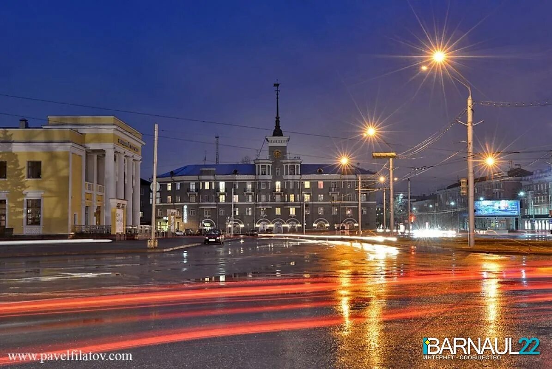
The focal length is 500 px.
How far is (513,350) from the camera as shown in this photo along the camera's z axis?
700 centimetres

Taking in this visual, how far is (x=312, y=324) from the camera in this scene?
8.70m

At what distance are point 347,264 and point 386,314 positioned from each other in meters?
13.1

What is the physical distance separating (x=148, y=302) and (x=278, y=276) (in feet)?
21.8

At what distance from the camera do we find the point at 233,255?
31422 millimetres

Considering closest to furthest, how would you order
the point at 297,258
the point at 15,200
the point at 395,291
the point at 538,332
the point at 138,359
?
the point at 138,359 < the point at 538,332 < the point at 395,291 < the point at 297,258 < the point at 15,200

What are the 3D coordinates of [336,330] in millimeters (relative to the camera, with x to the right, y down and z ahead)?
(995, 2393, 8195)

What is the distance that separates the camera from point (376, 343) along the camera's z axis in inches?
290

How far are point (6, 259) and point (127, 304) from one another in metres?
21.2

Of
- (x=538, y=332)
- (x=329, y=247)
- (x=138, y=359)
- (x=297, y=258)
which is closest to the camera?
(x=138, y=359)

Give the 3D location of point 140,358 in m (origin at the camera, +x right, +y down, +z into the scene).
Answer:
(-1.79, 2.31, 6.64)

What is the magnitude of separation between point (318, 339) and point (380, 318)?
6.86 feet

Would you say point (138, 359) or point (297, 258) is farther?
point (297, 258)

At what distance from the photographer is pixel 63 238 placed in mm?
52562

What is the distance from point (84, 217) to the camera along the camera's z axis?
60531 mm

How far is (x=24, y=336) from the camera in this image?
26.2 feet

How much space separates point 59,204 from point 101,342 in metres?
54.1

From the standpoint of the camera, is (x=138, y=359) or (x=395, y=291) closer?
(x=138, y=359)

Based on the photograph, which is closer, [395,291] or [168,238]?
[395,291]

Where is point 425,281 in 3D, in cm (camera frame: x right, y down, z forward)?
(463, 300, 1559)

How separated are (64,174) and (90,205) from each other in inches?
269

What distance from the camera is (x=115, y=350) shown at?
23.2 feet

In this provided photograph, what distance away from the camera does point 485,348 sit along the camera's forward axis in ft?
23.3
